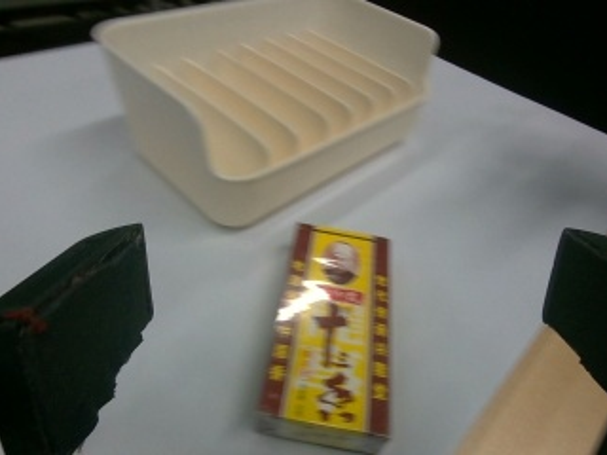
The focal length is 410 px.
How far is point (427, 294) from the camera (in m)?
0.26
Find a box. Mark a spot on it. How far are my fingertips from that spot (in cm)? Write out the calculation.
Where the fingertips would meet: pixel (344, 255), depth ~ 11.4 cm
Box: pixel (325, 402), depth ~ 18.1 cm
Ahead = object depth - fingertip depth = 18.1 - 11.4 = 6.7 cm
Right of the fingertips ~ -0.3 cm
Down from the fingertips ~ 6.9 cm
Distance = sqrt(ahead**2 + right**2 + down**2) = sqrt(6.7**2 + (-0.3)**2 + 6.9**2) = 9.6 cm
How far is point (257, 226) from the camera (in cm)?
28.3
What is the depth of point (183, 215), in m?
0.28
